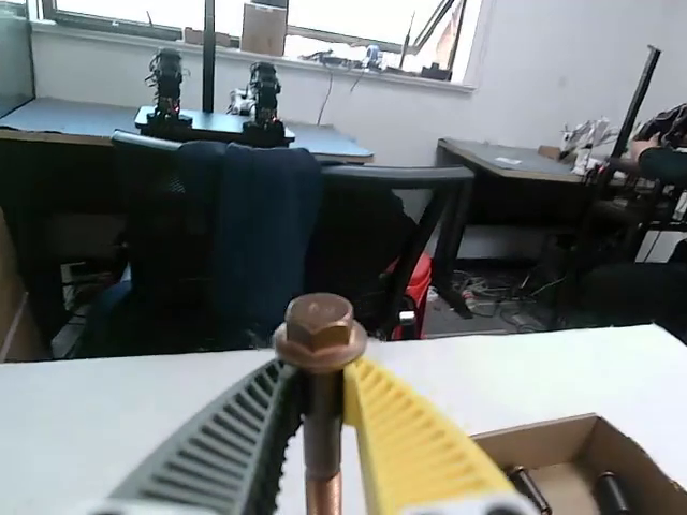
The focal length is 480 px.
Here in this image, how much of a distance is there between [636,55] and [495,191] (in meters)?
1.288

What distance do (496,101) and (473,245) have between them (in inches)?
38.68

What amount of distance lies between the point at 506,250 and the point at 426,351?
3.123 meters

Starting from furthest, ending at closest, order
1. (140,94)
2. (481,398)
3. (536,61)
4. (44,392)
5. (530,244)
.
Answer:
(530,244) → (536,61) → (140,94) → (481,398) → (44,392)

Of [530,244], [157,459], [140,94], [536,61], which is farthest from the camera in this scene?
[530,244]

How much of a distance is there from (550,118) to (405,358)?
123.06 inches

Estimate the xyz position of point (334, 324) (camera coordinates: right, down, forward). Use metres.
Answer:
(-0.003, 0.016, 0.112)

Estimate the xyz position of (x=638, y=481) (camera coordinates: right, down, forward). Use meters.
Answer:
(0.256, 0.196, 0.423)

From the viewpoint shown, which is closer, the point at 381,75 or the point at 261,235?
the point at 261,235

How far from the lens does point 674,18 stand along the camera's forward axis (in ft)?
10.394

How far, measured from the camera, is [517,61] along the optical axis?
9.948 ft

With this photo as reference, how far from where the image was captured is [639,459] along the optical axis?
0.422 meters

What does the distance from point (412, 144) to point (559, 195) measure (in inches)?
43.46

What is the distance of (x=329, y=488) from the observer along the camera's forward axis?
0.142m

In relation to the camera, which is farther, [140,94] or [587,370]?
[140,94]

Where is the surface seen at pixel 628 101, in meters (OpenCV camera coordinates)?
(1.938, -1.073, 3.325)

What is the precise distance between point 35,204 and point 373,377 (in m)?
2.073

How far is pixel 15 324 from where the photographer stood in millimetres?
1723

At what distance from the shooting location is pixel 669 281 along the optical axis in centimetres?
199.6

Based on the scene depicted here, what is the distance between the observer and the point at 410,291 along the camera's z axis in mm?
2034

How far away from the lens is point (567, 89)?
3183mm

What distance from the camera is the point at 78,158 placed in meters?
1.773

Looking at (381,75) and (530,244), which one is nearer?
(381,75)
